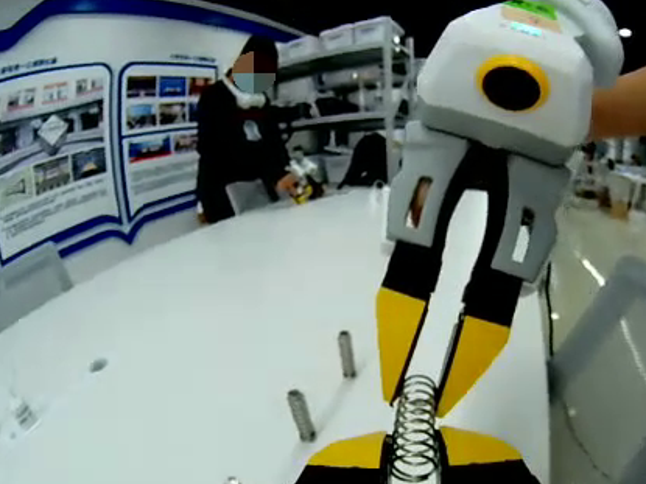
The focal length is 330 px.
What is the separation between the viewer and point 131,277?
813 mm

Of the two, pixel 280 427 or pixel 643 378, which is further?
pixel 280 427

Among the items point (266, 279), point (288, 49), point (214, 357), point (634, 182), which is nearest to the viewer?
point (214, 357)

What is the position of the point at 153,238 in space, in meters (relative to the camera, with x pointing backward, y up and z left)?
(-2.271, 0.055, 1.300)

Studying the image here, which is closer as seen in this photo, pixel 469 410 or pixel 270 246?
pixel 469 410

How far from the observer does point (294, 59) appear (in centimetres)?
254.0

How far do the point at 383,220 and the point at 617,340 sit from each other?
87.9cm

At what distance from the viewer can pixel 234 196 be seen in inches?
59.38

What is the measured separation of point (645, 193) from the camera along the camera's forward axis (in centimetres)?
305.7

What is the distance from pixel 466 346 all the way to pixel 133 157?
2492 millimetres

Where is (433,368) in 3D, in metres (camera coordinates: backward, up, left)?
(-0.340, -0.144, -0.123)

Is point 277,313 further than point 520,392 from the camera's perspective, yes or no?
Yes

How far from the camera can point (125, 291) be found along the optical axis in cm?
71.9

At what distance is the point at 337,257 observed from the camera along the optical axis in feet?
2.476

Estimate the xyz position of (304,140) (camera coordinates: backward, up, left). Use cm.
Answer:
(-299.2, 94.0, 20.3)

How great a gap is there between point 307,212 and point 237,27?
2.452 metres

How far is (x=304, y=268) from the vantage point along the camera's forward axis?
2.324 ft

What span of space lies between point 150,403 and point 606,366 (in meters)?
0.513

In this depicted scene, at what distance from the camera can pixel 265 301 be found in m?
0.577

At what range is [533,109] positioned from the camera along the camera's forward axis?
3.95 inches

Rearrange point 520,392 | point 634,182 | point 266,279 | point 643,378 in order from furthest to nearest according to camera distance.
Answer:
point 634,182, point 266,279, point 520,392, point 643,378

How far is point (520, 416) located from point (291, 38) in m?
4.003

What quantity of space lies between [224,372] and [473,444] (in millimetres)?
368
